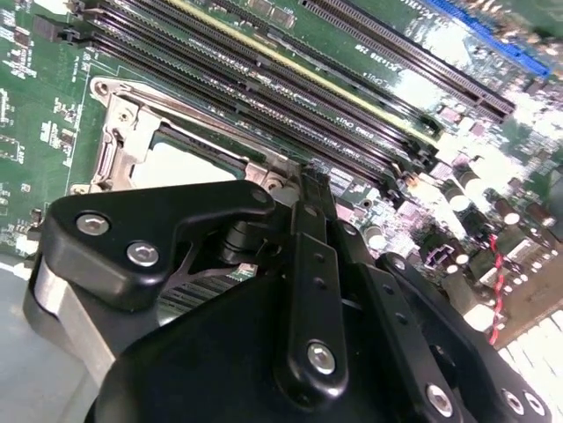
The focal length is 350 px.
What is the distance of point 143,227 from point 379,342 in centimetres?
6.0

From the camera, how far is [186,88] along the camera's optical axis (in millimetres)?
138

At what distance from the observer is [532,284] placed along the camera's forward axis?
161mm

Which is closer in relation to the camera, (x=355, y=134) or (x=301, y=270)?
(x=301, y=270)

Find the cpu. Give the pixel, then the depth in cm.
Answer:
(171, 168), 15.2 cm

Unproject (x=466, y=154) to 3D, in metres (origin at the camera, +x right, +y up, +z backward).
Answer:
(0.081, 0.023, -0.150)

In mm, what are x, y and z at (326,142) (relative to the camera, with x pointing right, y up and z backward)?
(20, 28, -149)

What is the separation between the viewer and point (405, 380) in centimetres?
6.8

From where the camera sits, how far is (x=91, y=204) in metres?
0.08

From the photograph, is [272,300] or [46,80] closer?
[272,300]

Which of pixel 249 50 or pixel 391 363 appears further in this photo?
pixel 249 50

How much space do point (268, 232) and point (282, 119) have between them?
55 millimetres

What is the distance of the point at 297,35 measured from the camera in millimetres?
127

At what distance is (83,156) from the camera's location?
0.16 metres

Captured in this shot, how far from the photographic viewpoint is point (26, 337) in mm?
171

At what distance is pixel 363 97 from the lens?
0.453 feet

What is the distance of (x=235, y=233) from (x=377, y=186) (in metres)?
0.08

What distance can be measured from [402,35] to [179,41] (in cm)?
8.0
